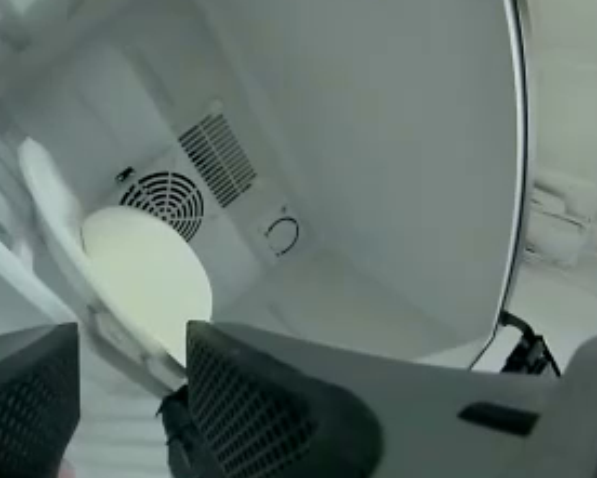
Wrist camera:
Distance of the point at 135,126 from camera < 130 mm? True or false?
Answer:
false
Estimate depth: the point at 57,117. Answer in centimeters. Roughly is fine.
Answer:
approximately 18 cm
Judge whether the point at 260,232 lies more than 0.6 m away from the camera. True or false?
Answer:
false
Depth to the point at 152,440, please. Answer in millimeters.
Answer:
approximately 311 mm
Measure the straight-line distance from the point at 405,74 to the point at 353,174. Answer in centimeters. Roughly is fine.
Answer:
approximately 11 cm
